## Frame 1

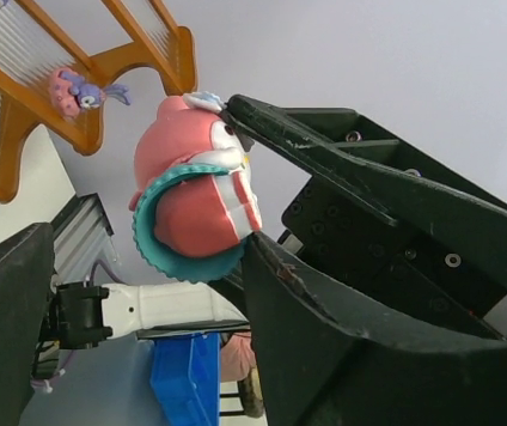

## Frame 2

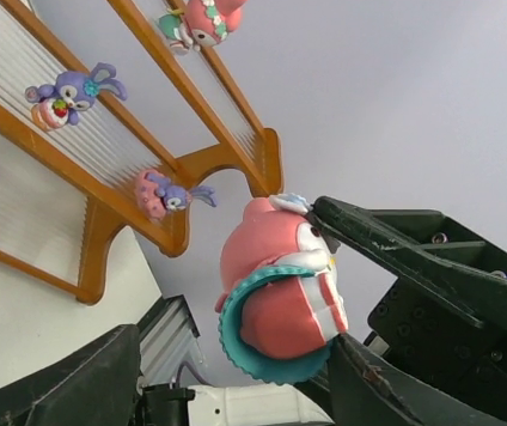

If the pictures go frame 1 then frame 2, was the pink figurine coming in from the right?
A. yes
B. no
B. no
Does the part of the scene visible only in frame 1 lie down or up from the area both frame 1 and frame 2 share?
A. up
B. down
B. down
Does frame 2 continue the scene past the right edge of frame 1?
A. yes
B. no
B. no
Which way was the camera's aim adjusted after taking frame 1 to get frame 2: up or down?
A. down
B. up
B. up
